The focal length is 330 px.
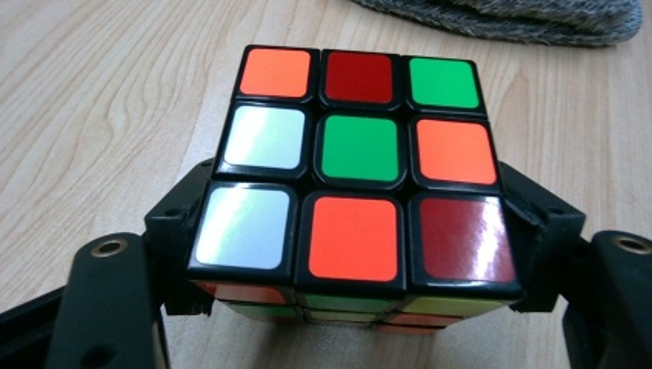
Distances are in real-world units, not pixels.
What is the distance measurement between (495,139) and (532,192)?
6.8 centimetres

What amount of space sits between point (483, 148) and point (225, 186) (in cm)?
5.6

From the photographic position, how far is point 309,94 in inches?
3.12

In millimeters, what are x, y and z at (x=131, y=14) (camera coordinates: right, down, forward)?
(-100, -88, 170)

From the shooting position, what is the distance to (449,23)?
0.545 feet

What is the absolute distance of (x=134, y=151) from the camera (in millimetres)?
131

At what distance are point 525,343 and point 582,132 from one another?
0.09 m

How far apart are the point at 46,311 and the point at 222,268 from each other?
0.112 ft

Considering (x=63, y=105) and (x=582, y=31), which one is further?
(x=582, y=31)

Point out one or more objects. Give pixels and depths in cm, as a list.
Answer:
- cube (357, 165): 7.1 cm

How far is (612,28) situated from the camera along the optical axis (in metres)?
0.16

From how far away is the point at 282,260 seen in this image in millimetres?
61

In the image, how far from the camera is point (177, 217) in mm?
69

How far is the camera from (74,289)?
5.7cm

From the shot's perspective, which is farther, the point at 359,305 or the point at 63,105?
the point at 63,105

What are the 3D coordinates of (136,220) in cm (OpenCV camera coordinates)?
(-6.8, 1.3, 11.8)

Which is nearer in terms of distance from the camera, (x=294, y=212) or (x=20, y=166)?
(x=294, y=212)

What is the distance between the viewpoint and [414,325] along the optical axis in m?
0.08
